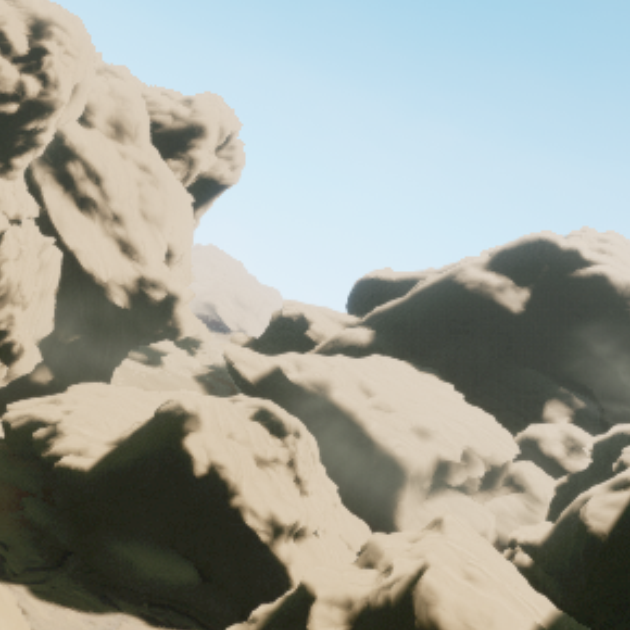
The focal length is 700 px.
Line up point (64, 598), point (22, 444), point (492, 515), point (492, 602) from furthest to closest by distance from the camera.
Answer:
point (492, 515) > point (22, 444) > point (64, 598) > point (492, 602)

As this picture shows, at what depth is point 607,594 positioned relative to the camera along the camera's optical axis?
40.4 m

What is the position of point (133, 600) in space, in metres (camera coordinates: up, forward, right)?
(-16.37, 42.26, -10.89)

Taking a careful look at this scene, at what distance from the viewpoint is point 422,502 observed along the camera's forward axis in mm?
77338

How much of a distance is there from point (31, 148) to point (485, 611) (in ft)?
172

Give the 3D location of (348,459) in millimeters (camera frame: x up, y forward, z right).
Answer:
(-15424, 81180, 3135)

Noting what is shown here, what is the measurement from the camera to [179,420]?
4556 cm

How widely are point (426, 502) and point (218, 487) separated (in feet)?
123

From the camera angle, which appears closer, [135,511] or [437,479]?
[135,511]

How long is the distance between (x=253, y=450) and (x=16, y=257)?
27262 millimetres

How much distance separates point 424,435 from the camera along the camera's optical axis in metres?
82.9

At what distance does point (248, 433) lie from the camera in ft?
161

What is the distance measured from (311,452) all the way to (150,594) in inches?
606

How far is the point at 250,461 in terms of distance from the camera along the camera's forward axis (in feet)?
157

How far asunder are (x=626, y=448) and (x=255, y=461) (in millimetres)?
26746

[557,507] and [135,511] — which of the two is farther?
[557,507]

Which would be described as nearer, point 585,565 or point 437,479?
point 585,565

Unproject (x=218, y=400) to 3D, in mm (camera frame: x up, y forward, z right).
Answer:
(-5802, 50164, -7154)

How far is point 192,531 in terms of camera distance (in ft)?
158

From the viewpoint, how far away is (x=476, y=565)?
3449 cm

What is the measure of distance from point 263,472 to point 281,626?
12.4 metres

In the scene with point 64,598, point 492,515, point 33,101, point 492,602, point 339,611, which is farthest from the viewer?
point 492,515

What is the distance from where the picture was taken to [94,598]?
40.6m
